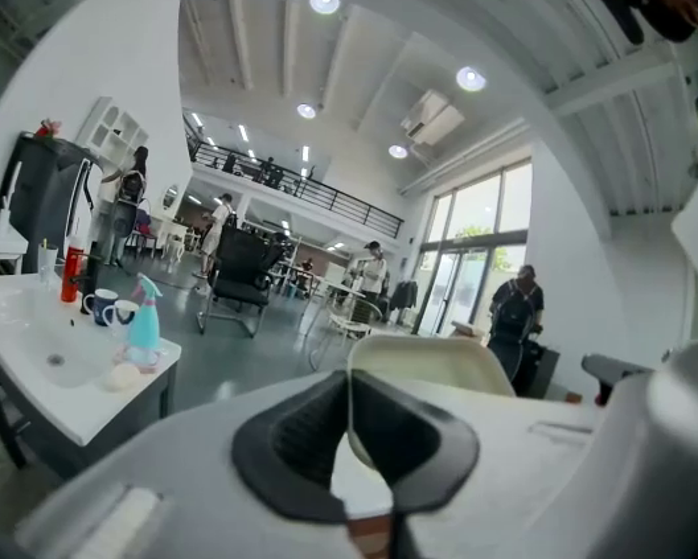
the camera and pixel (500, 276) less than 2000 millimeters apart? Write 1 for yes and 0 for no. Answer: 0
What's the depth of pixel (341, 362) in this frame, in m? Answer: 1.960 meters from the camera.
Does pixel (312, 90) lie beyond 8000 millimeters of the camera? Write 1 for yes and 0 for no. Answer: 0
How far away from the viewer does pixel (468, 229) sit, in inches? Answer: About 164.3 inches.
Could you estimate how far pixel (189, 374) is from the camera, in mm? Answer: It's 896 millimeters away.
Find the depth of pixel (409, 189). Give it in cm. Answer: The camera is 596.2 centimeters from pixel (409, 189).
